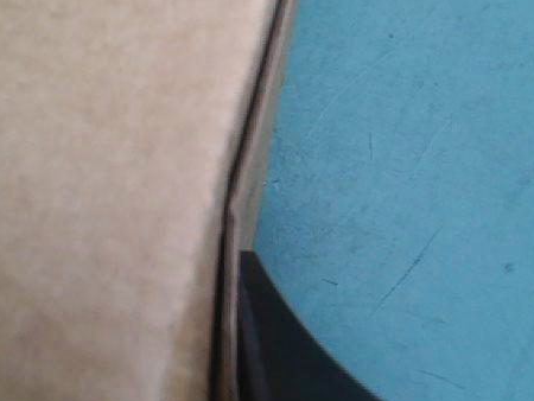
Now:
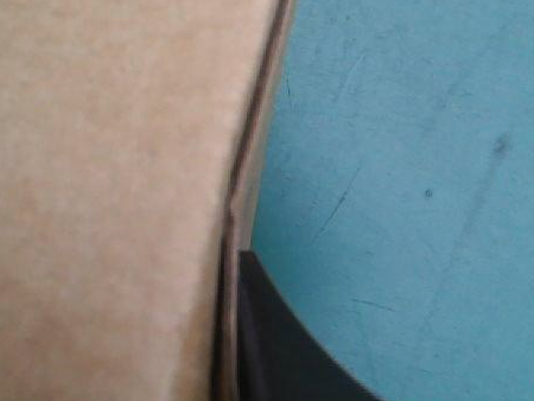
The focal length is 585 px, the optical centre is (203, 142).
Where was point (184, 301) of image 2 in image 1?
moved
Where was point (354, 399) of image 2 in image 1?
on the gripper
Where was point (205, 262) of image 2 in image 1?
moved
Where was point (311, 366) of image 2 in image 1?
on the gripper
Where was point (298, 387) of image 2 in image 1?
on the gripper
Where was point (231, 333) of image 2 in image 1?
on the gripper
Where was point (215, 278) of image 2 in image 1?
on the gripper
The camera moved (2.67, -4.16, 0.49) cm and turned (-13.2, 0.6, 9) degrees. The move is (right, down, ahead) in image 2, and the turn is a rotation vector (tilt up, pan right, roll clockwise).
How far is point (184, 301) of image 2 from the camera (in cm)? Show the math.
Match in image 1: it moved, so can't triangulate
Depth ≈ 9.1 cm
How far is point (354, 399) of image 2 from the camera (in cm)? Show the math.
Match in image 1: it moves with the camera, so can't triangulate
Depth ≈ 7.1 cm
